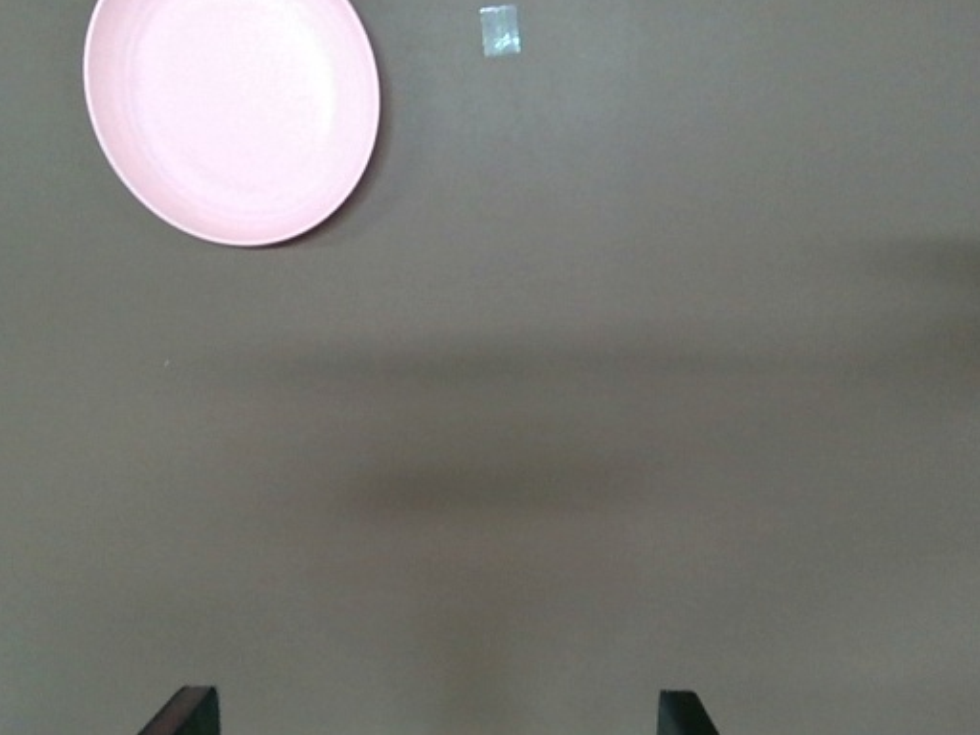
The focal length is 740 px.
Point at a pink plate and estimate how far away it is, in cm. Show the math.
Position in the image: (228, 67)
Edges: (87, 101), (378, 101)
Apparent size = 378 − 87 = 291 px
Actual size ≈ 19.6 cm
Depth = focal length × actual size ÷ apparent size = 740 × 19.6 ÷ 291 = 49.8 cm
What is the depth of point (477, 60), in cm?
50.8
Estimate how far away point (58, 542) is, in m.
0.62
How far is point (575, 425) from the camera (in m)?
0.58
